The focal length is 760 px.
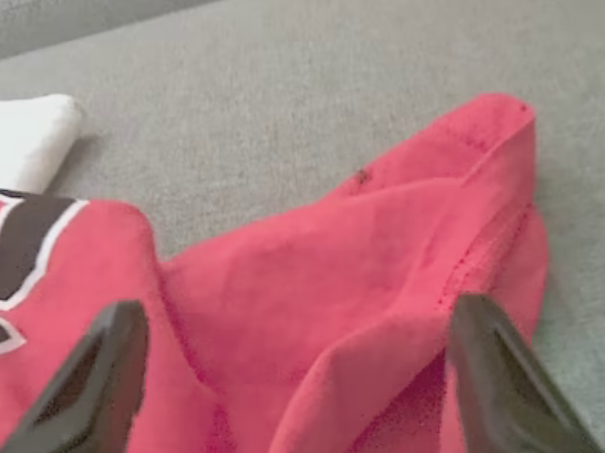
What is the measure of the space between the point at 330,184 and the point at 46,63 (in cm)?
20.2

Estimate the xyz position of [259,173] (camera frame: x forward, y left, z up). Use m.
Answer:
(0.246, 0.014, 0.017)

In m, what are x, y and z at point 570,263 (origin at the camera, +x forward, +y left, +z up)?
(0.193, -0.068, -0.010)

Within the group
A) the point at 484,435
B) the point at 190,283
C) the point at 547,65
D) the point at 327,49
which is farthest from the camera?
the point at 327,49

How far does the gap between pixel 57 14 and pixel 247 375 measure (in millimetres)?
438

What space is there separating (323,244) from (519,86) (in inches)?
4.16

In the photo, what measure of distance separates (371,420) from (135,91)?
200 millimetres

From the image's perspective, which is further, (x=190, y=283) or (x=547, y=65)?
(x=547, y=65)

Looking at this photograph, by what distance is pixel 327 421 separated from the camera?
14.7 cm

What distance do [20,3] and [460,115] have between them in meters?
0.425

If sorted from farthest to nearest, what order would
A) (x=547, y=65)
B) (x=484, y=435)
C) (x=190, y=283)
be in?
(x=547, y=65)
(x=190, y=283)
(x=484, y=435)

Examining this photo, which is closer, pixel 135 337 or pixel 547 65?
pixel 135 337

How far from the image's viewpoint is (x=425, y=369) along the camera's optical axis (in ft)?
0.538

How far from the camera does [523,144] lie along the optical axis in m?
0.192

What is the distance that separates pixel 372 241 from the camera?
18.7 cm

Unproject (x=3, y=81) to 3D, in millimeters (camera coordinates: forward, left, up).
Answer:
(364, 144, 69)

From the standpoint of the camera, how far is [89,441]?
0.270ft

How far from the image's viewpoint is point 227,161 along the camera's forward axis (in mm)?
256

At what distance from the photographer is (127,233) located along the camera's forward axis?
6.90 inches

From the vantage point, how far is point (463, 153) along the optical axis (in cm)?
20.7

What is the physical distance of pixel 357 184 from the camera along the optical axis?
21.6cm

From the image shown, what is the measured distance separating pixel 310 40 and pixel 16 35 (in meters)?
0.313
